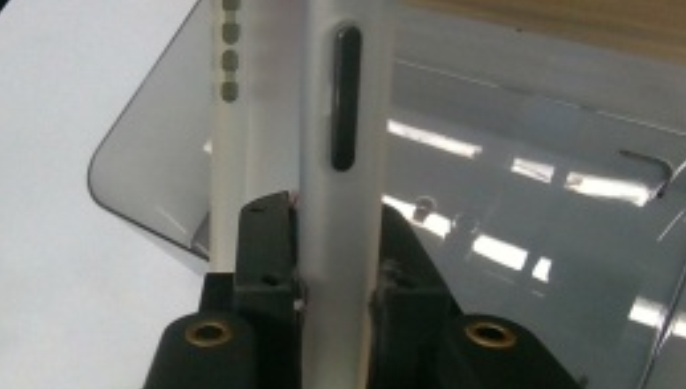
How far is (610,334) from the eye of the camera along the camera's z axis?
0.862 feet

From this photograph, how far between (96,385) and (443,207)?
20.9cm

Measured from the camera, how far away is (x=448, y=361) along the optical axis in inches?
2.82

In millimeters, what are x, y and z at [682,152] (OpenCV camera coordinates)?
(155, -19, 292)

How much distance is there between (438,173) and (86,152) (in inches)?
9.07

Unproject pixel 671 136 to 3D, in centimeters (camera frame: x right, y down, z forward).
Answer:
(15.2, -2.7, 29.6)

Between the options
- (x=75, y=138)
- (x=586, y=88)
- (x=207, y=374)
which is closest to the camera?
(x=207, y=374)

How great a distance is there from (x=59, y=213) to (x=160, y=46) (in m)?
0.137

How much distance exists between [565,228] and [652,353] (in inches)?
2.48

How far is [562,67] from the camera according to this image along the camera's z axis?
32.4 cm

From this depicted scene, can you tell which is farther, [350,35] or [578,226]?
[578,226]

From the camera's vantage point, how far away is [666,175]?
288 mm

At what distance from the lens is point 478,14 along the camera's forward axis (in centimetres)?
36.6

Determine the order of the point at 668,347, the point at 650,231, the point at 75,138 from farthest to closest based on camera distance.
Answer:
the point at 75,138, the point at 650,231, the point at 668,347

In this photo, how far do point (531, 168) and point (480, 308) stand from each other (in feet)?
0.251

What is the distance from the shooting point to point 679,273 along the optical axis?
0.268 metres

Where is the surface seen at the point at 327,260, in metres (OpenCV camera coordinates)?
(-0.002, 0.009, 0.077)

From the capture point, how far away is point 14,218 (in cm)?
35.9

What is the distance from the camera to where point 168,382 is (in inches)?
2.36

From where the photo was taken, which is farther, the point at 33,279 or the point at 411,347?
the point at 33,279

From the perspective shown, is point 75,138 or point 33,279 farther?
point 75,138

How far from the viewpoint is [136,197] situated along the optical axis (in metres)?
0.262
